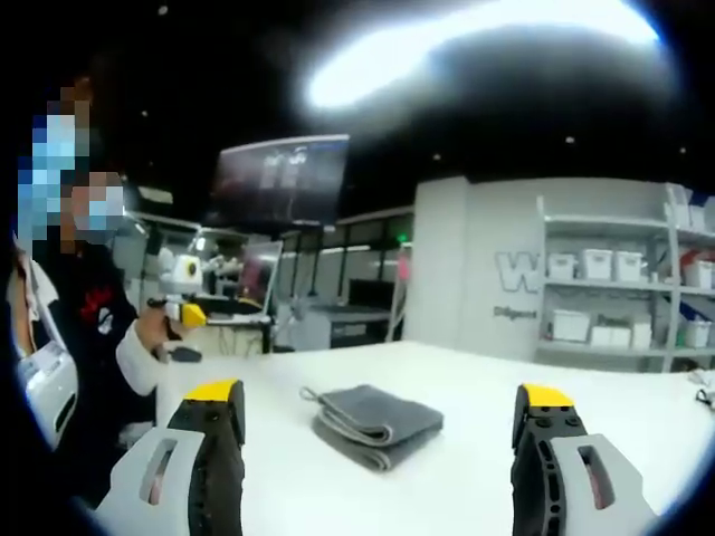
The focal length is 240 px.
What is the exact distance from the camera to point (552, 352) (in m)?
1.944

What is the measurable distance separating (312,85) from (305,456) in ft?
8.683

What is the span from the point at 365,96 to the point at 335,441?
102.67 inches

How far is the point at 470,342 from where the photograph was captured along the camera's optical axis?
2627mm

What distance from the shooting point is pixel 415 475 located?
0.244 metres

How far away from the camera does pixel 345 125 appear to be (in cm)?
238.9

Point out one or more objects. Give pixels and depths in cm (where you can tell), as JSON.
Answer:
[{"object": "person", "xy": [67, 335]}, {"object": "table", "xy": [469, 385], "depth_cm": 61.9}, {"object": "dark monitor", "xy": [279, 179], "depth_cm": 73.3}]

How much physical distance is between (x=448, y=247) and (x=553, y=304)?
4.898 feet

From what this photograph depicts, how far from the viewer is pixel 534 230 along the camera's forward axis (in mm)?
2277

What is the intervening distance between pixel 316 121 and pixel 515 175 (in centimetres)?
255.1

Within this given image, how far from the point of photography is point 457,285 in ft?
9.079

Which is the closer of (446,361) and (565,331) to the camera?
(446,361)

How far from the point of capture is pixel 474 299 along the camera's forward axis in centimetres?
265.8

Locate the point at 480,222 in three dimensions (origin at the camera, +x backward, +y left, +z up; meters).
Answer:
(-2.697, -1.360, 0.669)

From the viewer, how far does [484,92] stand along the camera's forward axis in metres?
1.560

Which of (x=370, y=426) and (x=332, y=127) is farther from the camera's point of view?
(x=332, y=127)

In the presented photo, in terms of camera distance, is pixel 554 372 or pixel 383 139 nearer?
pixel 554 372

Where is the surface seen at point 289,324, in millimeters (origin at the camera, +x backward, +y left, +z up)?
(-2570, 952, -558)
